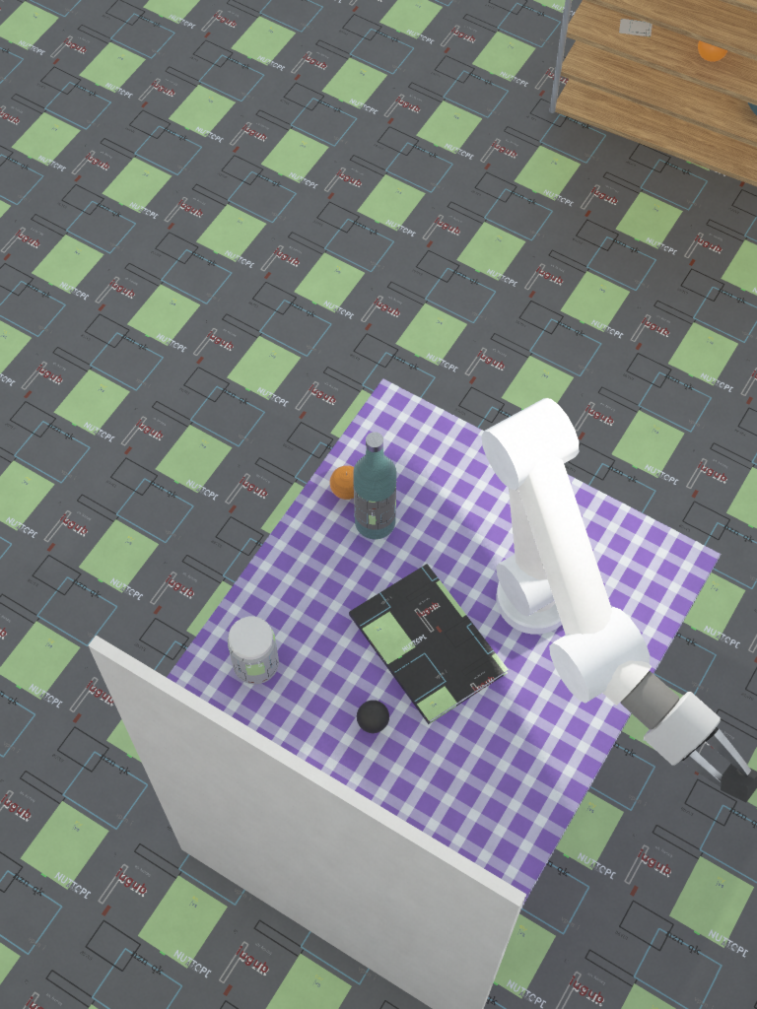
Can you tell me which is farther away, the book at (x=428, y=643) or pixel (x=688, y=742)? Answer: The book at (x=428, y=643)
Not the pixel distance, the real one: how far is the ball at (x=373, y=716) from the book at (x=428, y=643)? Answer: Around 0.18 metres
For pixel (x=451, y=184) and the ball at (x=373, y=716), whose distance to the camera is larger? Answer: Pixel (x=451, y=184)
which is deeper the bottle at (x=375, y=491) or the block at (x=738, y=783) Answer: The bottle
